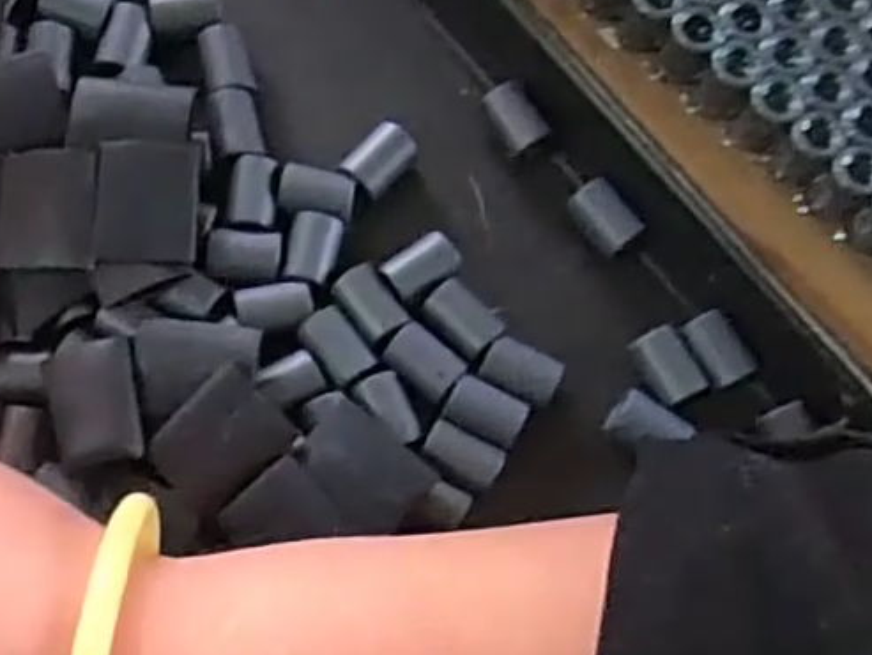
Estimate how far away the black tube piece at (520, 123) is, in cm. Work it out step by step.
Edge pixels: (493, 86), (533, 147)
True span ~ 2.1 cm
Span in pixels = sqrt((533 - 493)**2 + (147 - 86)**2) = 73 px
Focal length ~ 1130 px
Distance from the camera = focal length * true span / span in pixels = 1130 * 2.1 / 73 = 32.5 cm
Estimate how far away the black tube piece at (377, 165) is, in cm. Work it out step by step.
Edge pixels: (356, 183), (407, 132)
True span ~ 2.0 cm
Span in pixels = sqrt((407 - 356)**2 + (183 - 132)**2) = 72 px
Distance from the camera = focal length * true span / span in pixels = 1130 * 2.0 / 72 = 31.4 cm
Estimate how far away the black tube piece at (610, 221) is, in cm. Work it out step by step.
Edge pixels: (578, 188), (627, 246)
True span ~ 2.1 cm
Span in pixels = sqrt((627 - 578)**2 + (246 - 188)**2) = 76 px
Distance from the camera = focal length * true span / span in pixels = 1130 * 2.1 / 76 = 31.2 cm
